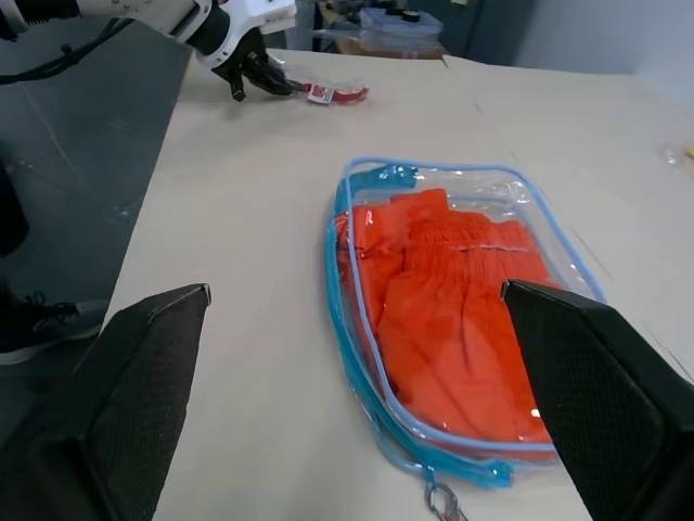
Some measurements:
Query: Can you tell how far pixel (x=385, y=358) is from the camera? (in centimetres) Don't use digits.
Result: Twenty-four centimetres
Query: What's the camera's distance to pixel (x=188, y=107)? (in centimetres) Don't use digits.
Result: Forty-eight centimetres
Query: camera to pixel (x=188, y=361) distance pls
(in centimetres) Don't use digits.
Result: Nine centimetres
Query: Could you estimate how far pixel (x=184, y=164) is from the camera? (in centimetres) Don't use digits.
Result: Forty centimetres
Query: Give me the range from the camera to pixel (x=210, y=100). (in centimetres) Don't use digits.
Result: Fifty centimetres
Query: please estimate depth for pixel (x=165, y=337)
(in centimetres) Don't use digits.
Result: Eight centimetres
